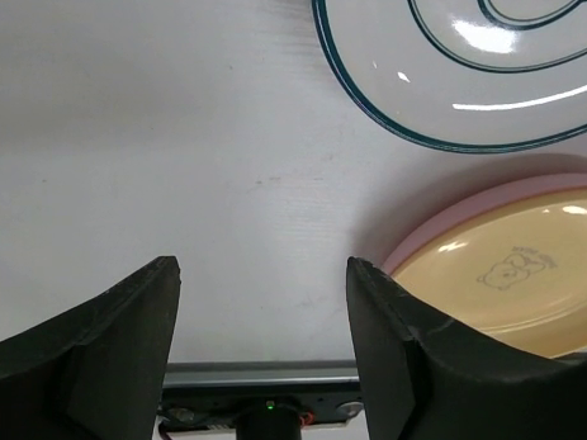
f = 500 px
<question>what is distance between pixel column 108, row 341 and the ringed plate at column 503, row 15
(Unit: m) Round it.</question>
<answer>Approximately 0.19 meters.</answer>
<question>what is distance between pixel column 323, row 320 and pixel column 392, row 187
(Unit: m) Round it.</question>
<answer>Approximately 0.14 meters.</answer>
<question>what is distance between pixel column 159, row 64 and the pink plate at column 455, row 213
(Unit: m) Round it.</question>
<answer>Approximately 0.17 meters.</answer>
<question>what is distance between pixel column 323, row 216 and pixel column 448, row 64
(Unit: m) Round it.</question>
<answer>Approximately 0.12 meters.</answer>
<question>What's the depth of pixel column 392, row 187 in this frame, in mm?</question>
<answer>Approximately 281 millimeters.</answer>
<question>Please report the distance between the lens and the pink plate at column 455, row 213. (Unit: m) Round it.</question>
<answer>Approximately 0.27 meters.</answer>
